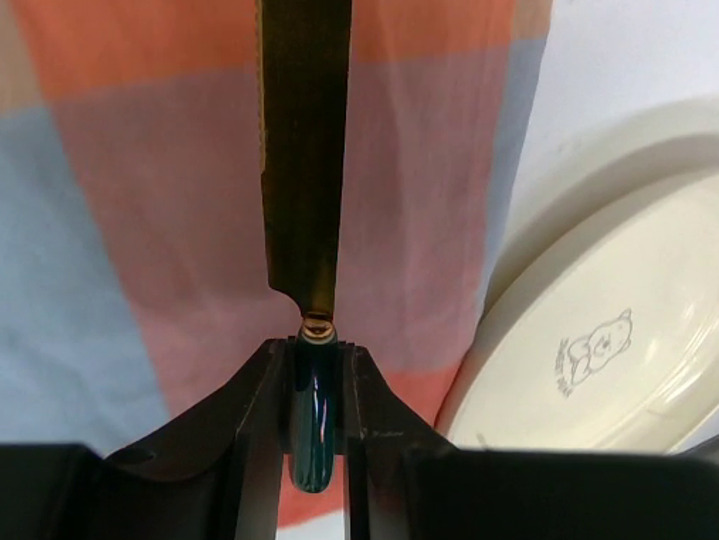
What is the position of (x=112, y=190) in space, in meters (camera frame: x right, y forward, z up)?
(-0.056, 0.123, 0.018)

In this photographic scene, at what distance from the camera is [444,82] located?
0.458 feet

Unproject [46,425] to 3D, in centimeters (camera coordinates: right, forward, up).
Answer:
(-8.6, 14.7, -4.3)

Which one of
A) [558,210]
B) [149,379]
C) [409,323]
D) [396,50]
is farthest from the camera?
[558,210]

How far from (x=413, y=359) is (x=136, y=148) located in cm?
11.1

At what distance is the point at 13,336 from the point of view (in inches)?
5.14

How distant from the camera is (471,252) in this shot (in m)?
0.168

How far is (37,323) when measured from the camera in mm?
132

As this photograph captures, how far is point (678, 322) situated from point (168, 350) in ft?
0.838

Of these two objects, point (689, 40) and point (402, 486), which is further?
point (689, 40)

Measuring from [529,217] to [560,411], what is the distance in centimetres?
13.4

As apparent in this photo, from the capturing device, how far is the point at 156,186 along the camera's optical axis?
128 millimetres

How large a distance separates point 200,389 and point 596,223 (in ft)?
0.485

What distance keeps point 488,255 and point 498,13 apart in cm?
6.8

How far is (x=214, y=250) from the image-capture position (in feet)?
0.471

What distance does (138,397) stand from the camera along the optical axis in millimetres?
156

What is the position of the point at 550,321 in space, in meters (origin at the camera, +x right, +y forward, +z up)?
(0.080, 0.237, -0.022)

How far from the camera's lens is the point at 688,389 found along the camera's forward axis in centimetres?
31.6

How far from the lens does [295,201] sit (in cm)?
12.6

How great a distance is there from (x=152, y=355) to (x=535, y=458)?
0.448 ft

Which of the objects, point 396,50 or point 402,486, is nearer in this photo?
point 402,486

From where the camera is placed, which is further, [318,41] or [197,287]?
[197,287]

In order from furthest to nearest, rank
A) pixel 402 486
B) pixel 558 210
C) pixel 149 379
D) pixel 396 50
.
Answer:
1. pixel 558 210
2. pixel 149 379
3. pixel 396 50
4. pixel 402 486
